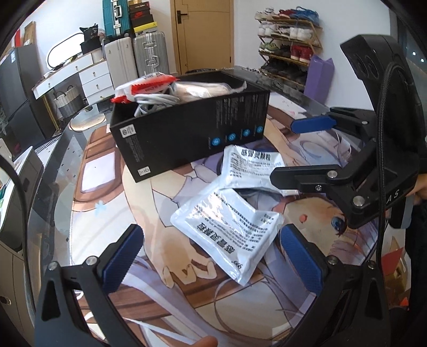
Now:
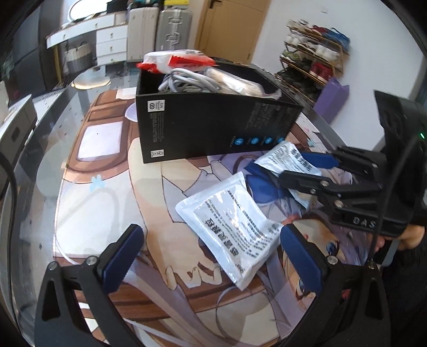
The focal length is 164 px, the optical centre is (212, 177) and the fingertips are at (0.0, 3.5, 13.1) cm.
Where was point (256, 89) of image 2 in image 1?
[219, 89]
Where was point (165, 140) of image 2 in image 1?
[146, 157]
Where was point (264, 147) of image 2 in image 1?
[245, 140]
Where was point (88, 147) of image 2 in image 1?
[89, 180]
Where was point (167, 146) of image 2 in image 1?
[150, 162]
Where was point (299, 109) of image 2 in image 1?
[266, 94]
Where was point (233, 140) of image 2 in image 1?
[210, 142]
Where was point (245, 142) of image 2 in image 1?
[222, 140]
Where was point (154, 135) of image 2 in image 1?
[135, 156]
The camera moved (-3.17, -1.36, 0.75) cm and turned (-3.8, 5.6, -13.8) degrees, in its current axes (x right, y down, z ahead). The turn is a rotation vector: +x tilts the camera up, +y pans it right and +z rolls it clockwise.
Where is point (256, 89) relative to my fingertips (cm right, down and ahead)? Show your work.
In image 1: (219, 89)
Lens distortion: too large to triangulate
Depth by eye ≈ 15.8 cm
Right of the camera ≈ 4.8 cm
Down from the camera ≈ -9.7 cm
Offset = (right, down, depth) − fingertips = (4.8, -9.7, 15.8) − (0.0, 3.5, 13.1) = (4.8, -13.2, 2.7) cm
Between the fingers? no
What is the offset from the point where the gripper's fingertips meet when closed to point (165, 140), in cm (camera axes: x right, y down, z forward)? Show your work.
In image 1: (146, 157)
Lens distortion: small
Without the rotation = (146, 157) rotated by (3.8, -5.6, 13.8) degrees = (134, 127)
Shift in x = 134 − 165 = -31 px
Pixels from centre = 134 − 212 = -78 px
Depth = (focal length × move right − pixels from centre × move ahead) ÷ shift = (164 × (-3.17) − (-78) × 0.75) ÷ (-31) = (-519.88 − (-58.5)) ÷ (-31) = -461.38 ÷ (-31) = 14.9 cm
Right of the camera ≈ -4.5 cm
Down from the camera ≈ -3.6 cm
Offset = (right, down, depth) − fingertips = (-4.5, -3.6, 14.9) − (0.0, 3.5, 13.1) = (-4.5, -7.1, 1.8) cm
Between the fingers? no
